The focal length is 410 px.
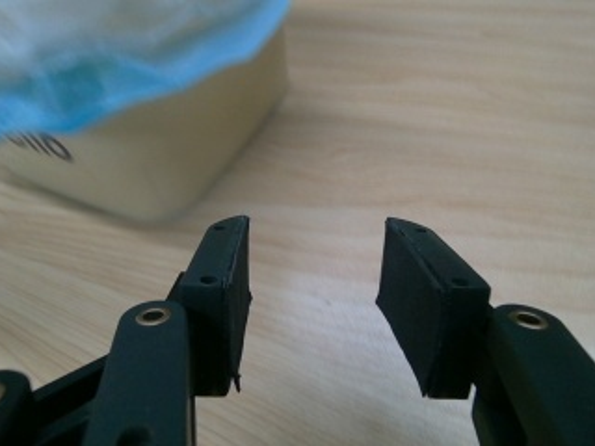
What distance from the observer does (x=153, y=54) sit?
11.8cm

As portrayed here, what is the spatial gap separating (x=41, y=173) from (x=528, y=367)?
0.737ft

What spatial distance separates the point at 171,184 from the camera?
7.09 inches

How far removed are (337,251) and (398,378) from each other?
56 mm

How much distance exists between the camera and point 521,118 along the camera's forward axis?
214mm

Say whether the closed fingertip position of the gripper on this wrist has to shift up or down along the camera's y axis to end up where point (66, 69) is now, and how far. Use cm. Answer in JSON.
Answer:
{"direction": "up", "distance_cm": 4.5}

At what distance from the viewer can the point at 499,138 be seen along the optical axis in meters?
0.206

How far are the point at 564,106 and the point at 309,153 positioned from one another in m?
0.136

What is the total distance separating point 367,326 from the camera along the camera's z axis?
0.499ft

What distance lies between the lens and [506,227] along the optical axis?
17.3cm

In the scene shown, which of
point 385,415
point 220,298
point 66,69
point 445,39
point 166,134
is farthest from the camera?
point 445,39

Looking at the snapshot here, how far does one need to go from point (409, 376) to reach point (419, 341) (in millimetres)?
66

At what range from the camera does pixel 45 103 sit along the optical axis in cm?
10.2

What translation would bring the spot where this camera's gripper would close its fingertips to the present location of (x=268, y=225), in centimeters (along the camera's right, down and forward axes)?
(-1.8, -0.5, 7.4)

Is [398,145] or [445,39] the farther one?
[445,39]

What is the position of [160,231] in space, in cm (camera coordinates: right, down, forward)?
(-6.6, 0.4, 19.1)

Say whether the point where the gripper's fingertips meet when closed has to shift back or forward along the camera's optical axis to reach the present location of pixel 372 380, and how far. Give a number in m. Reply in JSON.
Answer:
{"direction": "forward", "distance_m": 0.027}

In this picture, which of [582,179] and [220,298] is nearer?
[220,298]

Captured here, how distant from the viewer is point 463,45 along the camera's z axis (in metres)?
0.264

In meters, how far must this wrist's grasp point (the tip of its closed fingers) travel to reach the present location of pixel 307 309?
0.054

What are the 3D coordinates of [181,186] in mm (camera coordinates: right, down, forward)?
(-54, -17, 184)

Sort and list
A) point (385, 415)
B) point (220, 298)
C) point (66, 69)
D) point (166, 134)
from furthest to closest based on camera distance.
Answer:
point (166, 134) > point (385, 415) > point (66, 69) > point (220, 298)

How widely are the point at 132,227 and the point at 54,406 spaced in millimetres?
144

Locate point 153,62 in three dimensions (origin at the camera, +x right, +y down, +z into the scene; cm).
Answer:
(-4.2, -4.7, 11.6)

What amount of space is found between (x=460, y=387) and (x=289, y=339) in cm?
8.3

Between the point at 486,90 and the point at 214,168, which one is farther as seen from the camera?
the point at 486,90

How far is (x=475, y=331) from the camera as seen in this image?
0.240 feet
